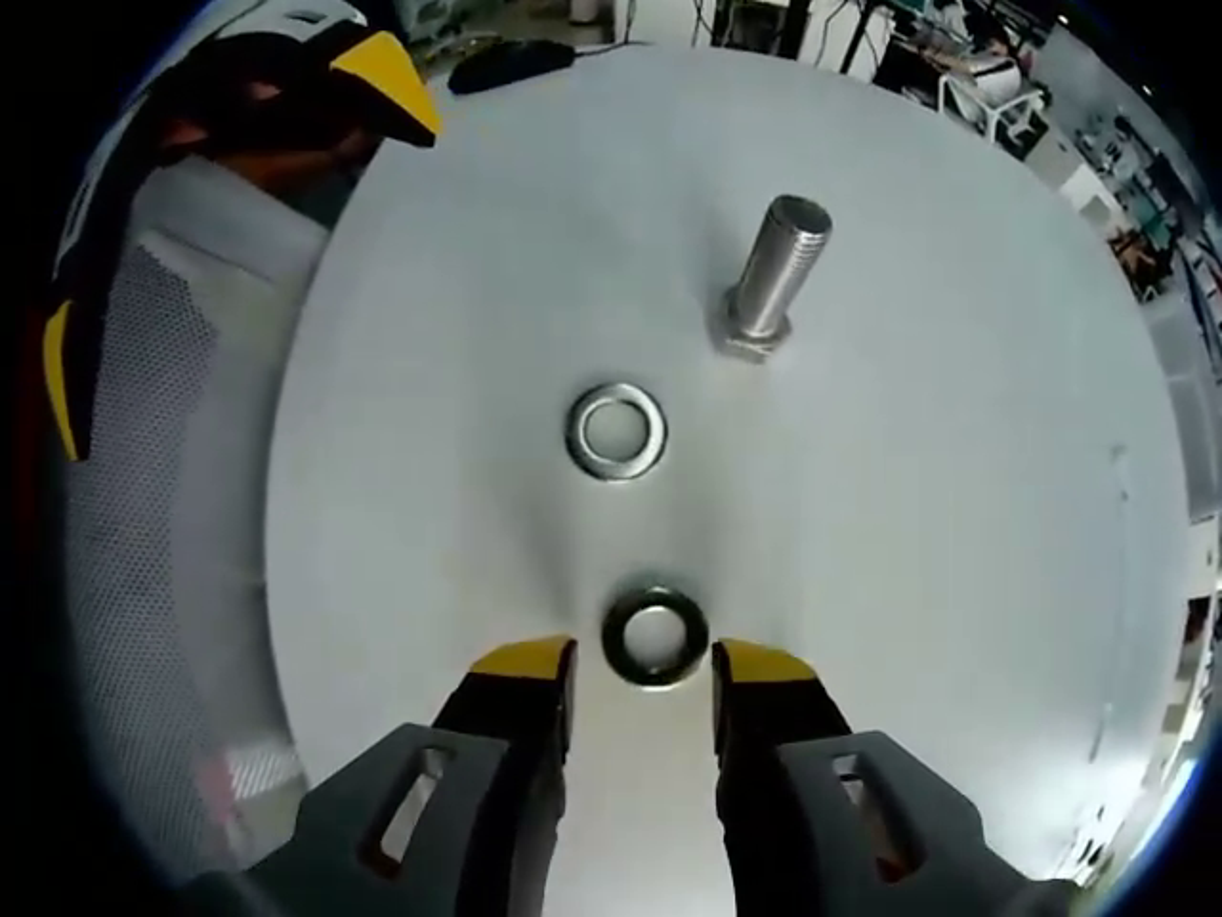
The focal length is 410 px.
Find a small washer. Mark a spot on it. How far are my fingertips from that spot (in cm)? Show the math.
Where the fingertips would meet: pixel (638, 651), depth ≈ 12.5 cm
Small washer: pixel (621, 392), depth ≈ 14.2 cm
Ahead = object depth - fingertip depth = 14.2 - 12.5 = 1.7 cm
Right of the fingertips ≈ -0.6 cm
Down from the fingertips ≈ -8.8 cm
Total distance = sqrt(ahead^2 + right^2 + down^2) = sqrt(1.7^2 + (-0.6)^2 + (-8.8)^2) = 9.0 cm
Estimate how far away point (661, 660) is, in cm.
12.3
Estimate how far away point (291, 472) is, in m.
0.139
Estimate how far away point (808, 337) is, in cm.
14.9
